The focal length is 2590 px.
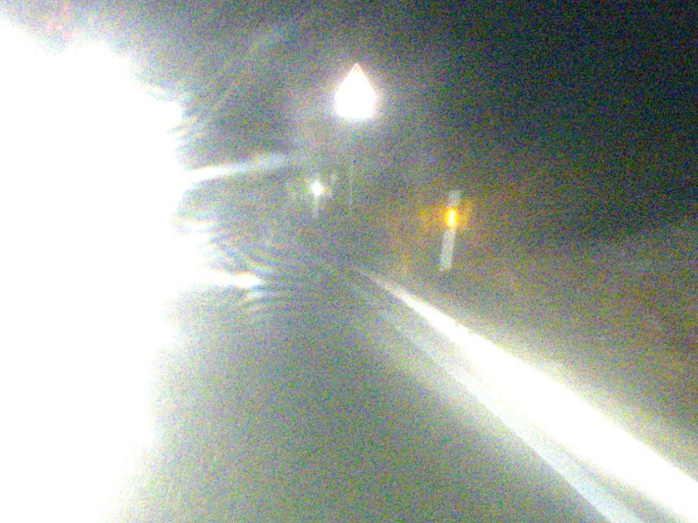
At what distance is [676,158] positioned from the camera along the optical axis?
50.6m

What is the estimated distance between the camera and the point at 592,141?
53.1 m

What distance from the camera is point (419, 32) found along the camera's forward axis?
53.1 metres

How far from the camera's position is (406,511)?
11.6 m

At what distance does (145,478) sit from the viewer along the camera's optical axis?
1238cm

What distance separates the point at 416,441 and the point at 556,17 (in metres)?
39.5

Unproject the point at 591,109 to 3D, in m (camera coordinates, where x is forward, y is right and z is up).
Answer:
(53.18, 4.97, 3.11)

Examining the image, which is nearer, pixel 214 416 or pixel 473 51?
pixel 214 416

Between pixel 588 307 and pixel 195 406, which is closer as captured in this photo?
pixel 195 406

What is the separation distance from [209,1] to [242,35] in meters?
0.97

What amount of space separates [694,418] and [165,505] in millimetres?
3933

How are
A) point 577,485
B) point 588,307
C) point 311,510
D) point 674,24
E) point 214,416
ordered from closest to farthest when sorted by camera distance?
point 311,510, point 577,485, point 214,416, point 588,307, point 674,24

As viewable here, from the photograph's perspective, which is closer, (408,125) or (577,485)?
(577,485)

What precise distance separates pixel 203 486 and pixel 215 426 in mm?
2603

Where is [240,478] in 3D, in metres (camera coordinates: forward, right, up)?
(12.54, -0.53, -1.04)

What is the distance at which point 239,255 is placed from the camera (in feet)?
175

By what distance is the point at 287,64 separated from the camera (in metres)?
53.3

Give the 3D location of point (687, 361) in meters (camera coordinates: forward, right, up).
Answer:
(17.10, 2.22, -0.65)

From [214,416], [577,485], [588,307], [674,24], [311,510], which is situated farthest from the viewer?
[674,24]

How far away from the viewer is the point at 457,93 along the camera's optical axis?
5318 cm

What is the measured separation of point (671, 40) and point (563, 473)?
39145mm

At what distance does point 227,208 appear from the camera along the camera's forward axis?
53248 mm

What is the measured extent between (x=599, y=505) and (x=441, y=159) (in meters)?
41.6
